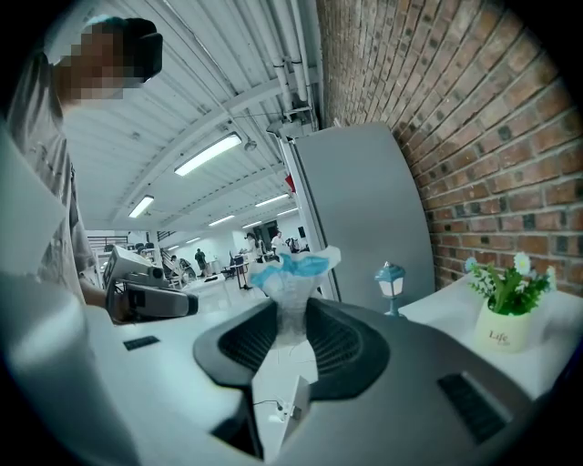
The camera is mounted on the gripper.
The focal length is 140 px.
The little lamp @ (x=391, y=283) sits 26 cm from the camera.
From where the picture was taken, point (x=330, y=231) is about 55 cm away.
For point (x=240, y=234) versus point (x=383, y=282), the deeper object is point (x=240, y=234).
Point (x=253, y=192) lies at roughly 380 cm from the camera.
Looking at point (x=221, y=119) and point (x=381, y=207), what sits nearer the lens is point (x=381, y=207).
